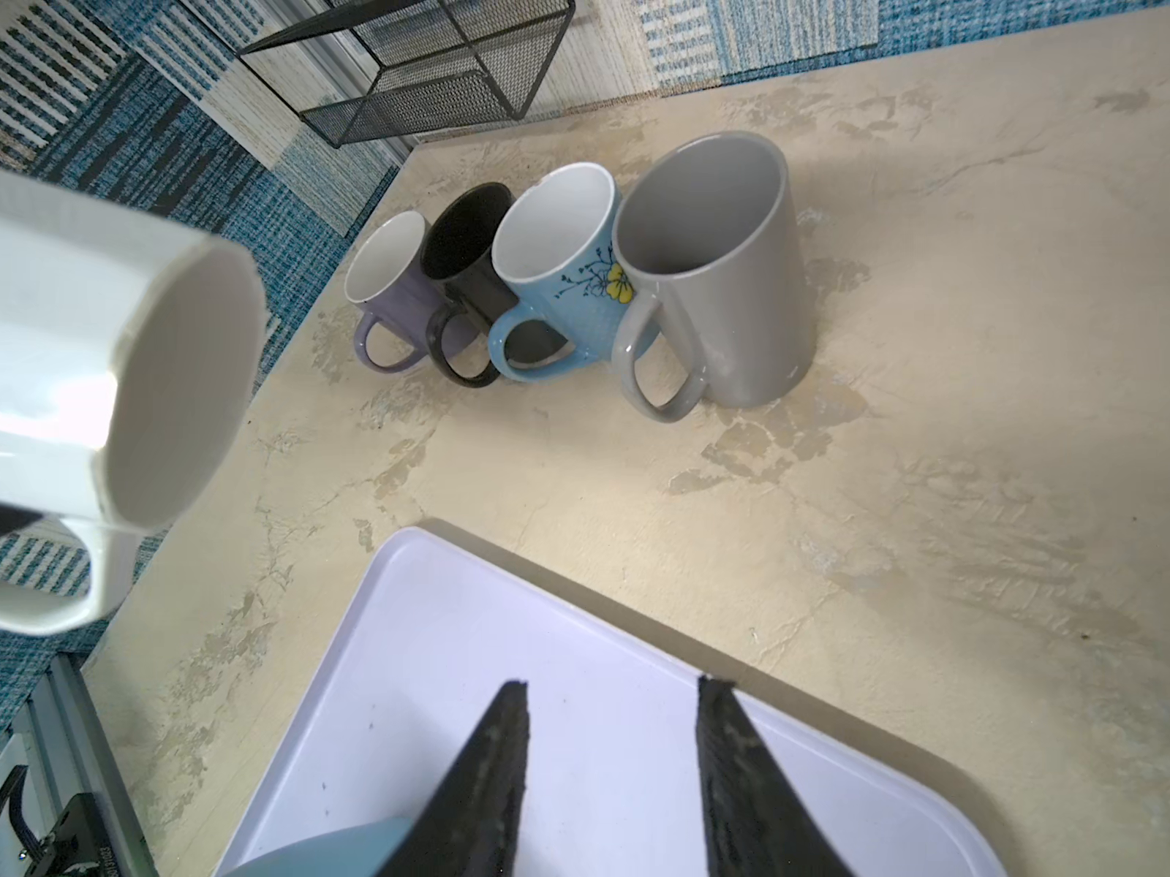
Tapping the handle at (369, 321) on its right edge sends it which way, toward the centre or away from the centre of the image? Away from the centre
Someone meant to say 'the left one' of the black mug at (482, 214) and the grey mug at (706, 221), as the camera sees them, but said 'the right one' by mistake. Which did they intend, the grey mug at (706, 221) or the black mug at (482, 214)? The black mug
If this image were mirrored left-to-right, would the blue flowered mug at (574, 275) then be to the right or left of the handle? Left
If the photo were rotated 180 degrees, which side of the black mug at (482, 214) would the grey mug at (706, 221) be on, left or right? Left
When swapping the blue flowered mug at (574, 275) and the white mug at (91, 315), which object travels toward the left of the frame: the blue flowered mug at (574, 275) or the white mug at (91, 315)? The blue flowered mug
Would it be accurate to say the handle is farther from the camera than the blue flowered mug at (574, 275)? Yes
